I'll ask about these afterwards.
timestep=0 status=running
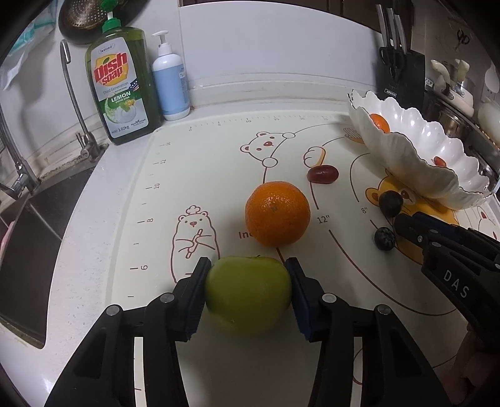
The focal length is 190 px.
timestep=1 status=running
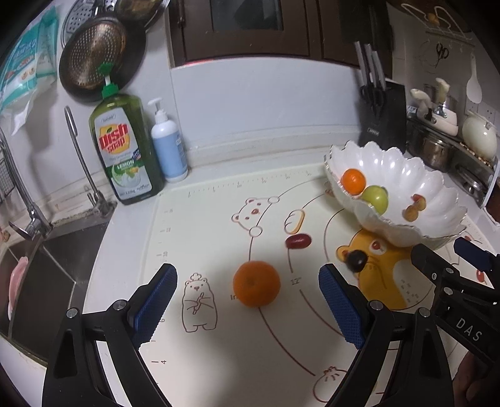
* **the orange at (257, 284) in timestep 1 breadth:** 2 inches.
